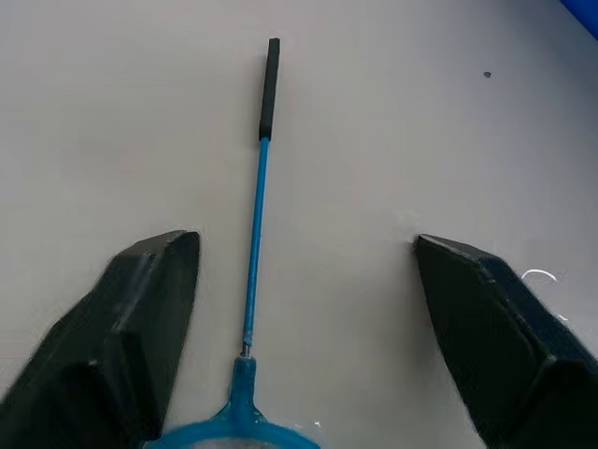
(1) Does the gap between the lens and the surface at (273, 289) exceed 70mm? Reply YES or NO.
Solution: YES
(2) Does the gap between the lens and the surface at (244, 293) exceed 50mm? Reply YES or NO.
Solution: YES
(3) Does the gap between the lens and the surface at (512, 334) exceed 100mm? Reply YES or NO.
Solution: NO
(4) Does the gap between the lens and the surface at (242, 211) exceed 42mm? Reply YES or NO.
Solution: YES
(5) Does the gap between the lens and the surface at (378, 288) exceed 80mm? Reply YES or NO.
Solution: YES
